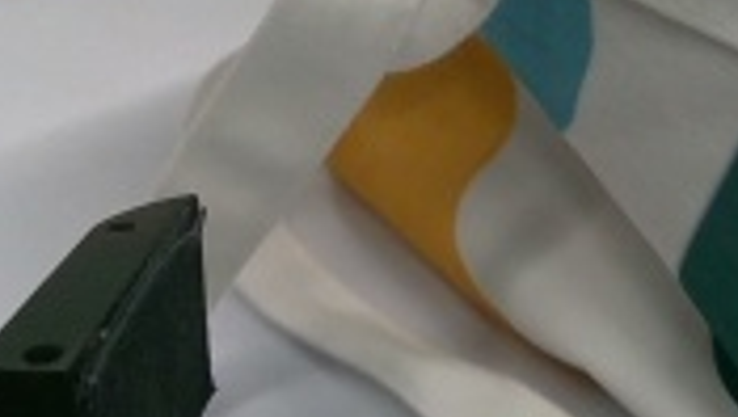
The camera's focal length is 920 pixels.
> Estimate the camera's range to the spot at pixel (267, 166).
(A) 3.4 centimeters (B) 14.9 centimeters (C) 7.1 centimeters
B
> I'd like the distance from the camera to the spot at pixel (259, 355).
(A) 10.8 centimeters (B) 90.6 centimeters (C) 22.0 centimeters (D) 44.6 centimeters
C
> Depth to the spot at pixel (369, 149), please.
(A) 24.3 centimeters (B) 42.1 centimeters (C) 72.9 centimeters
A
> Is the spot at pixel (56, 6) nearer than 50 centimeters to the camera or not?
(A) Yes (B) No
A
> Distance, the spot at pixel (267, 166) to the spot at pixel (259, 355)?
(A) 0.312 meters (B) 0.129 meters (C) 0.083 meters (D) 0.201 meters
C
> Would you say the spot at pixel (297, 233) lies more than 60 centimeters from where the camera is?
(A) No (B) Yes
A
